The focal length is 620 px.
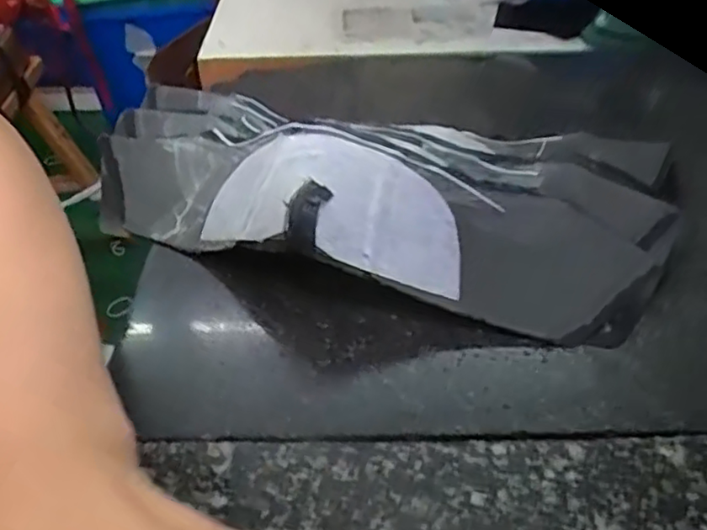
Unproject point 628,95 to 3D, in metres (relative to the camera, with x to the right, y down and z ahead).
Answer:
(0.243, -0.150, 0.551)

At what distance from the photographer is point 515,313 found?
285 mm

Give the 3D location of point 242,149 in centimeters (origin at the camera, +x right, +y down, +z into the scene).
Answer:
(-6.1, -6.4, 34.3)

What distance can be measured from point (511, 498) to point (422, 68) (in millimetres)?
422

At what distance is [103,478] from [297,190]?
147 mm

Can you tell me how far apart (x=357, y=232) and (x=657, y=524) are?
160 millimetres

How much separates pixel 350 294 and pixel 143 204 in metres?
0.153

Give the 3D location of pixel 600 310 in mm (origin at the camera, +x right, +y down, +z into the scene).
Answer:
(114, 21, 286)

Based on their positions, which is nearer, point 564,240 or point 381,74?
point 564,240

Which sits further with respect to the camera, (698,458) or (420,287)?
(420,287)

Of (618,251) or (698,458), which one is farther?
(618,251)

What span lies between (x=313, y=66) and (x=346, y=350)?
31.5 cm

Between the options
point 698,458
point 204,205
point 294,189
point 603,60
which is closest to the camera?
point 698,458

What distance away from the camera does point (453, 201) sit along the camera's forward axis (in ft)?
0.990

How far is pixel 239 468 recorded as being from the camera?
0.806ft

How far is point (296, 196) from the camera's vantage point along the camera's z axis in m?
0.277

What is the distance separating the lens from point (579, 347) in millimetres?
281

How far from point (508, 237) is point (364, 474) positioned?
13.7 cm

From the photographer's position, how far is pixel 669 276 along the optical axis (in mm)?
298

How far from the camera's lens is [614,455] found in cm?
23.9

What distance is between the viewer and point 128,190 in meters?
0.373

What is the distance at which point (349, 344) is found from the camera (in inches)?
11.42

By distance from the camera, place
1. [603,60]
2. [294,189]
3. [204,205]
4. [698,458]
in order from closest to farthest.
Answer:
[698,458]
[294,189]
[204,205]
[603,60]
